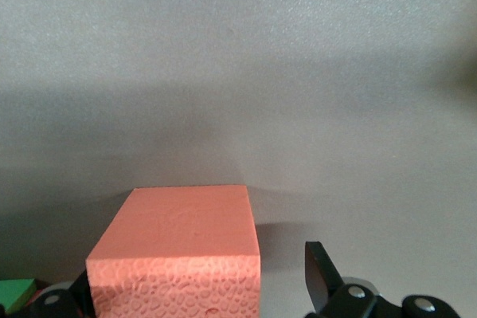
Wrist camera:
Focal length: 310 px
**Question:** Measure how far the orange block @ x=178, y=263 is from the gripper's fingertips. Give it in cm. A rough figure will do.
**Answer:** 6

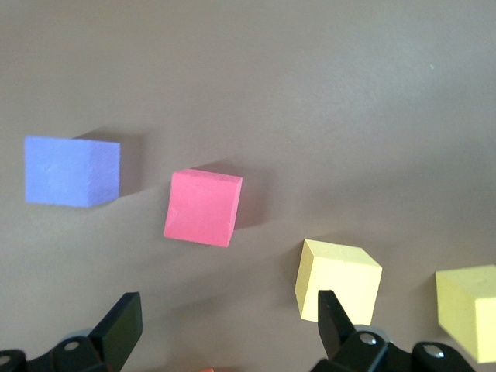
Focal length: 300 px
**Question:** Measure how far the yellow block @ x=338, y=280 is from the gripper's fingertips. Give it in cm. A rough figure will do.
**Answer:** 14

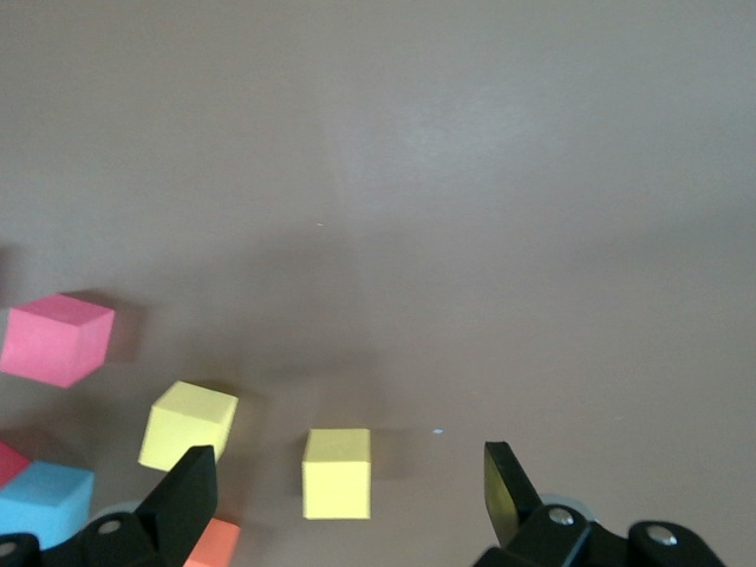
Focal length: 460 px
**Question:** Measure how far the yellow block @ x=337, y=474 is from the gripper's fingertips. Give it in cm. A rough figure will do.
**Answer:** 29

